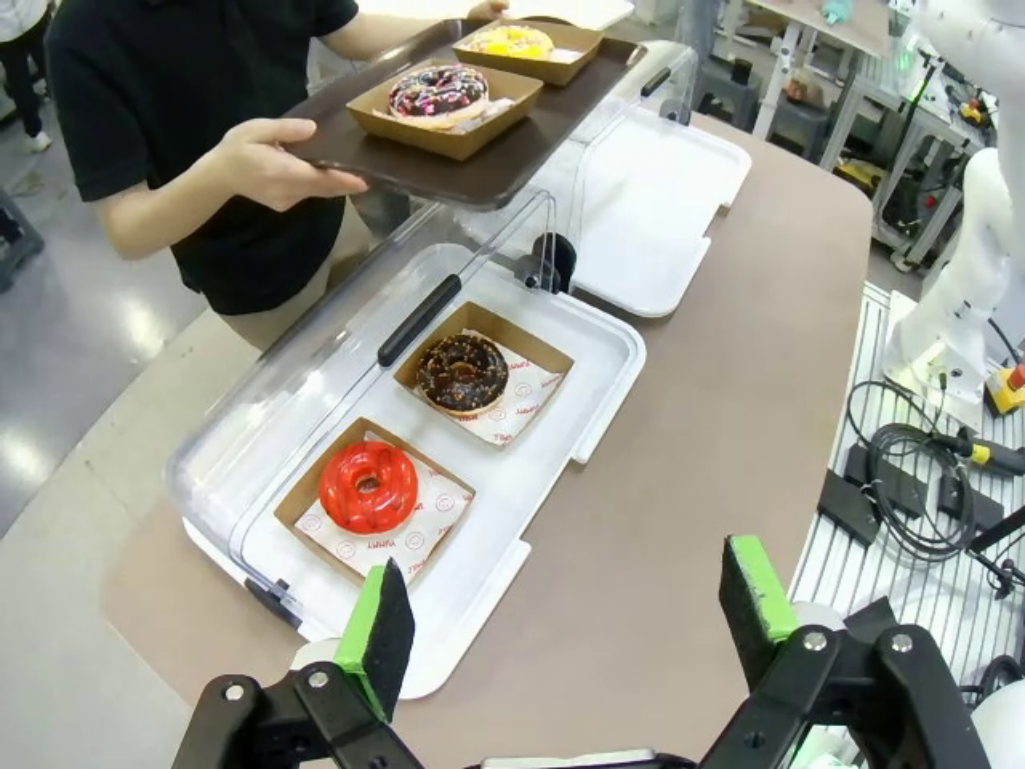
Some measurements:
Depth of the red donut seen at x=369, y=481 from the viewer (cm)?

~51.9 cm

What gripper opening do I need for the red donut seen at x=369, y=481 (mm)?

~89 mm

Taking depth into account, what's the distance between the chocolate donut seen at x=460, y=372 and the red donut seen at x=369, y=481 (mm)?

~149 mm

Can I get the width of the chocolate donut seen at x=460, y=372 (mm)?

~90 mm

